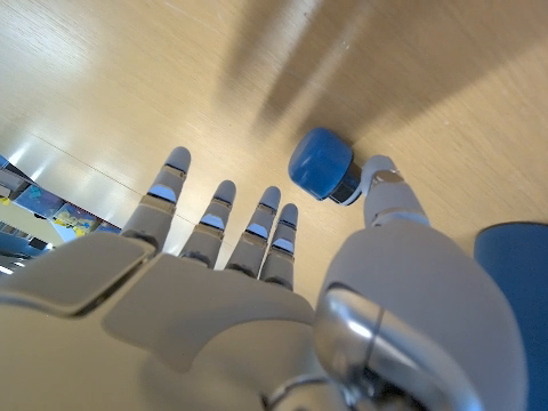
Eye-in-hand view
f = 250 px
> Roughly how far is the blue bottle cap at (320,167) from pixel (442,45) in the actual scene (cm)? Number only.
9.0
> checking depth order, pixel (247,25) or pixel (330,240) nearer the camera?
pixel (247,25)
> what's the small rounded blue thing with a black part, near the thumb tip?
it looks like a blue bottle cap.
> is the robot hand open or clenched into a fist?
open, fingers extended
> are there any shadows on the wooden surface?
yes, there are soft dark shadows stretching across the wood.
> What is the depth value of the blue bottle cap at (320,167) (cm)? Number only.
18.4
